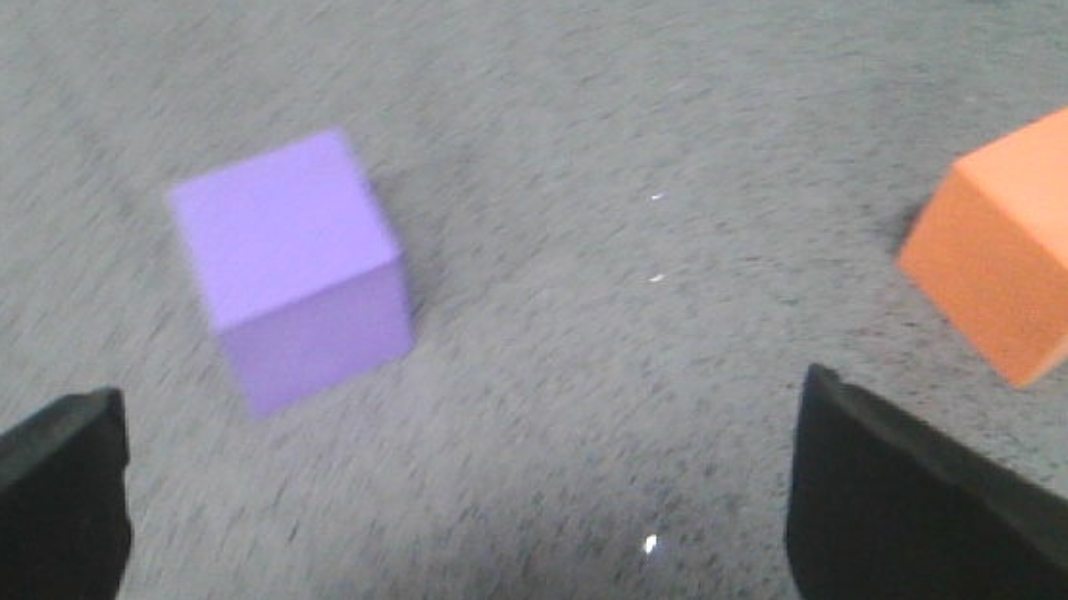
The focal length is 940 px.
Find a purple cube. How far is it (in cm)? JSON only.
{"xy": [285, 229], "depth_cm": 30.8}
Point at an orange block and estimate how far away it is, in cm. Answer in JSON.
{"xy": [986, 252], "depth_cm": 31.1}
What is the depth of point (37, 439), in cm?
8.2
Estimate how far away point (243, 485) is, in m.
0.320
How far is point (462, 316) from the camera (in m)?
0.355
